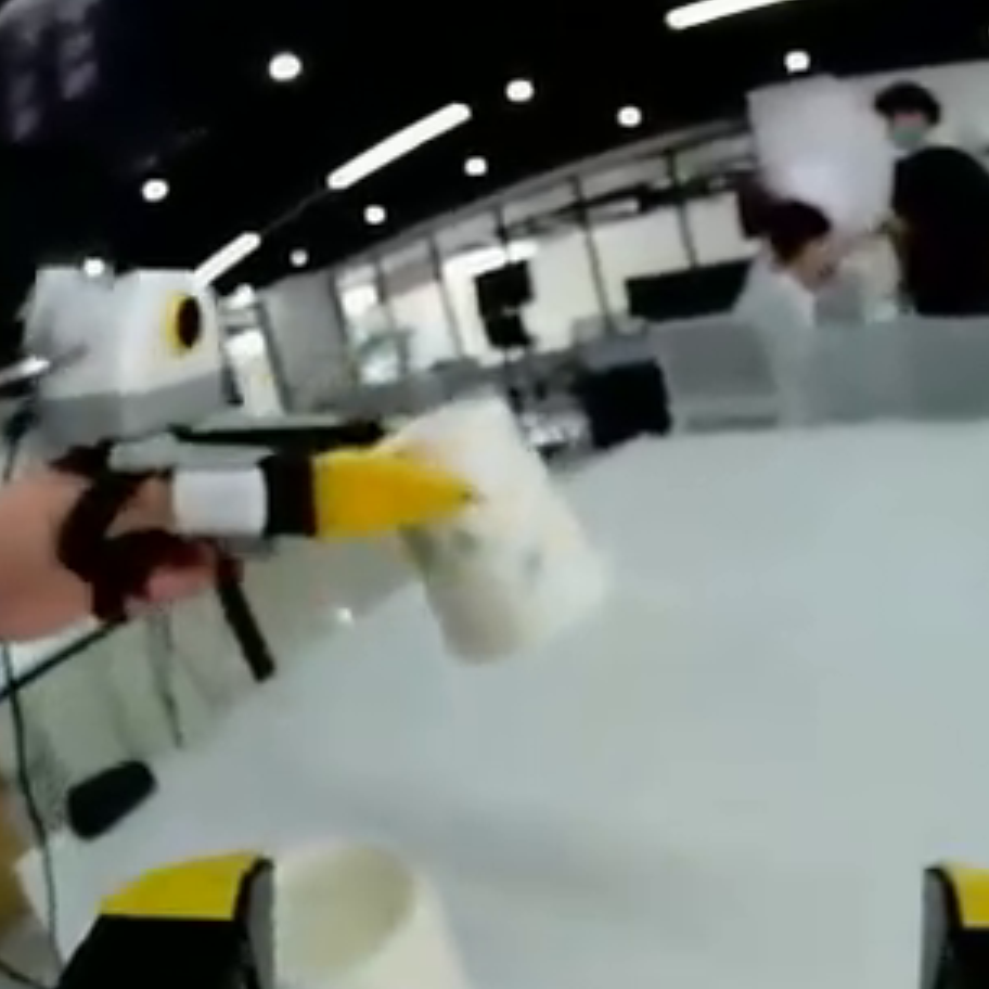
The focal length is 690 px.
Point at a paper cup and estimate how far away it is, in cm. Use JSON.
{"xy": [509, 570], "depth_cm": 23.9}
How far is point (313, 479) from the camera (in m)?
0.211
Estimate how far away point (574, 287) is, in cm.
587.1
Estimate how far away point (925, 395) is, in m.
1.039
